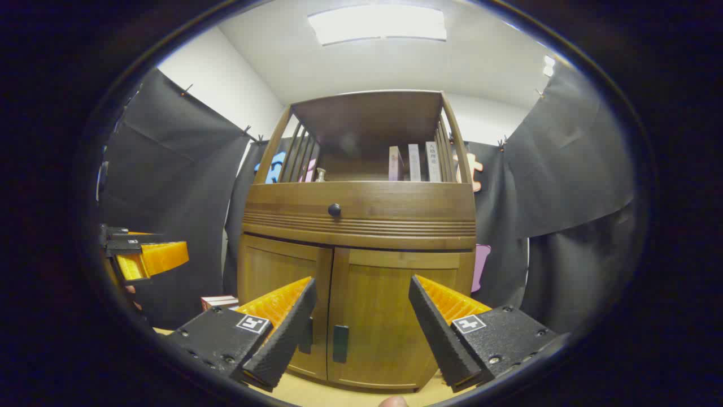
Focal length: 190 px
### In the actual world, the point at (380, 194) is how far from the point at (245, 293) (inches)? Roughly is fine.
17

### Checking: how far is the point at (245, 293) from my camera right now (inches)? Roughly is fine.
13

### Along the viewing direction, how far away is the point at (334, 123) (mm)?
760

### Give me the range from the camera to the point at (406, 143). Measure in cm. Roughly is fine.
82

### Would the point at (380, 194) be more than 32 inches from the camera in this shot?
nope

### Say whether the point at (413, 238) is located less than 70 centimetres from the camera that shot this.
yep

